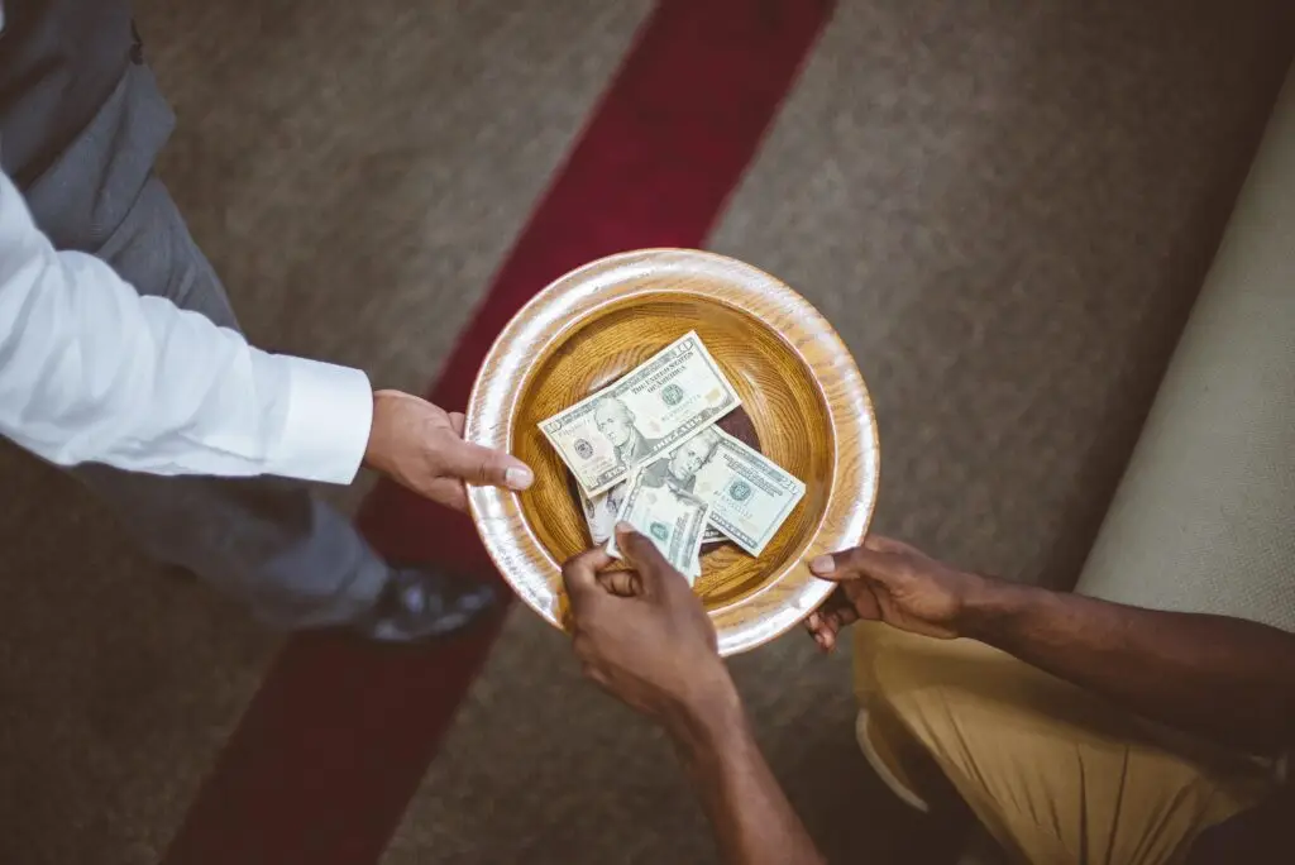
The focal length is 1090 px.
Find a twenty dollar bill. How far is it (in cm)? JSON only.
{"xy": [641, 415], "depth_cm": 97.6}
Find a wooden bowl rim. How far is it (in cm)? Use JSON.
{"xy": [736, 294], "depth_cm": 97.6}
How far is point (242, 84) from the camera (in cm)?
142.4
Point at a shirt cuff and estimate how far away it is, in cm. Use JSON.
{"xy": [323, 423], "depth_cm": 83.2}
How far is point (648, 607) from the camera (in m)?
0.854
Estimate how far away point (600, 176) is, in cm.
140.1
